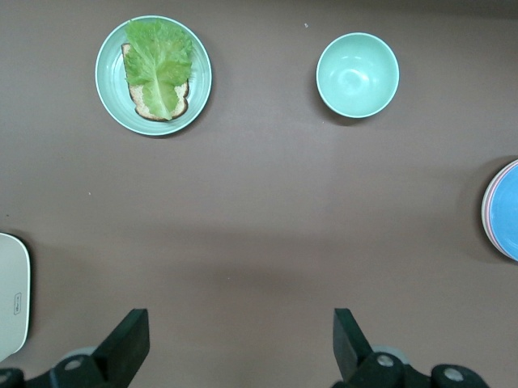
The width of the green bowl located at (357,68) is 13.4 cm.
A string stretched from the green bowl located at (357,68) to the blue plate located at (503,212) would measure 36.5 cm.
